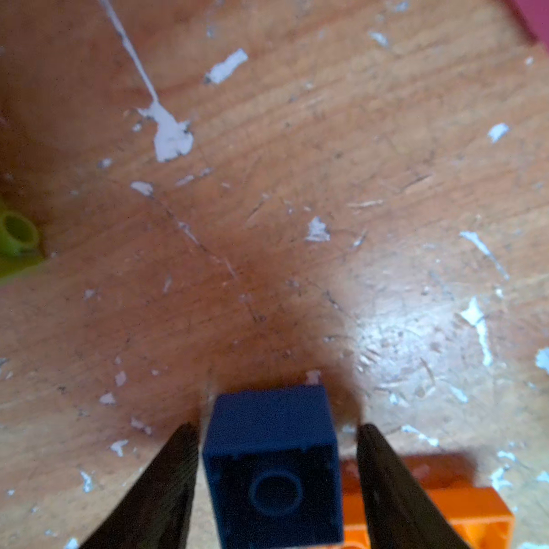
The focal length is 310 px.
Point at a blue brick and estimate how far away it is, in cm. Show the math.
Location: (271, 465)
Edge pixels: (207, 475), (338, 462)
Size in the image = sqrt((338 - 207)**2 + (475 - 462)**2) = 132 px
Actual size ~ 3.1 cm
Depth = focal length * actual size / size in the image = 310 * 3.1 / 132 = 7.3 cm
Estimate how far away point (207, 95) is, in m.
0.075
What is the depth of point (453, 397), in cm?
9.5
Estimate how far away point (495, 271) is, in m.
0.086
